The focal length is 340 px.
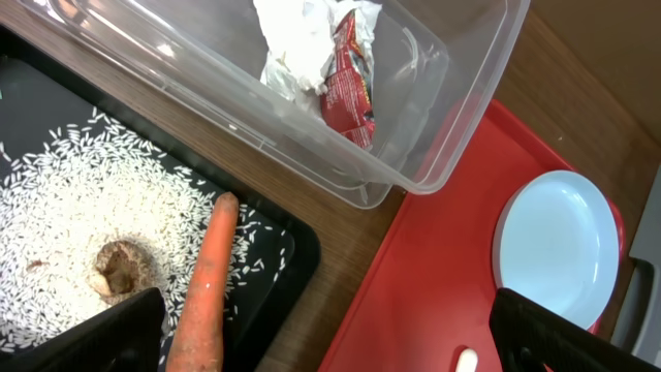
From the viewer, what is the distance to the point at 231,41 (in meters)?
0.274

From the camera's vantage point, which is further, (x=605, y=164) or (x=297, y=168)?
(x=605, y=164)

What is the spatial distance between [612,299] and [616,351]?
49.3cm

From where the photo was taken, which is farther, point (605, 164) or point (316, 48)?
point (605, 164)

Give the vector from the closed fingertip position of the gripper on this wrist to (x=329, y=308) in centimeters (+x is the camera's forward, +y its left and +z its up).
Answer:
(20.2, 0.0, -7.4)

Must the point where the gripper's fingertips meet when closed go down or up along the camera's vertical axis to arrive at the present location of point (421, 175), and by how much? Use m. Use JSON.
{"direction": "up", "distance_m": 0.042}

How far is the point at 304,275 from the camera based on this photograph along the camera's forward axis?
266 millimetres

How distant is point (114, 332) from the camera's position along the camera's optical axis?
7.3 centimetres

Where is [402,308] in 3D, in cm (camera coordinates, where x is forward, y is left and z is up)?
(31.8, -6.8, -11.5)

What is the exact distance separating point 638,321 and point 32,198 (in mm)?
620

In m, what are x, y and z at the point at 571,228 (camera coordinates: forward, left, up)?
(0.397, -0.288, -0.050)

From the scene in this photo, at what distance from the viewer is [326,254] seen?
0.298 m

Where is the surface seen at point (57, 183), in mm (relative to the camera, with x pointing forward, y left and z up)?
(229, 189, 3)

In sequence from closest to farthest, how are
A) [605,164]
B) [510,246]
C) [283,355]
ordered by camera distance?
[283,355]
[510,246]
[605,164]

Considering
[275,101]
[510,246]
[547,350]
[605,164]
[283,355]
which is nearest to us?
[547,350]

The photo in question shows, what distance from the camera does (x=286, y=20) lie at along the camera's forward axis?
0.229 metres

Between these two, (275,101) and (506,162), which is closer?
(275,101)

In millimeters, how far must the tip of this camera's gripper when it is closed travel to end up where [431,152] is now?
171

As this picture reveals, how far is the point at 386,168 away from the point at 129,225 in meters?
0.189

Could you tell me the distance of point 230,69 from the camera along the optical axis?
17.6cm

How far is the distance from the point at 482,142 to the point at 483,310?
17.8 cm

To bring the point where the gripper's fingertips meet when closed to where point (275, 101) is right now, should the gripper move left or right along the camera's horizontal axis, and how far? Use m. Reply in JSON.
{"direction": "left", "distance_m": 0.030}

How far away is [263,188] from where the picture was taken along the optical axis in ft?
0.917

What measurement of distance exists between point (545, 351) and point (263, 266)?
229 mm

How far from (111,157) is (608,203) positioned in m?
0.529

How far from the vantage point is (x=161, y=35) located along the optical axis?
179 mm

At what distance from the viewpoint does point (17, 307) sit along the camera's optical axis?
0.717 feet
